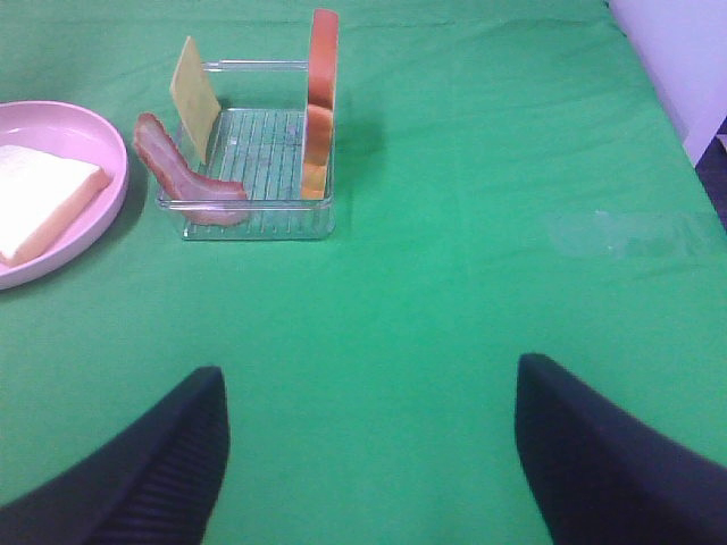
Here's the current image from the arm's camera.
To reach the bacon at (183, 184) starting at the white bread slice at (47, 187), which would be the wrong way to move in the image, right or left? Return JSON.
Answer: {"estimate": "left"}
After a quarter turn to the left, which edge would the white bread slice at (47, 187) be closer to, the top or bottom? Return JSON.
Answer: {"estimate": "bottom"}
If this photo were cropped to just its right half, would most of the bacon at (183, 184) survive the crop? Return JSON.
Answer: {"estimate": "no"}
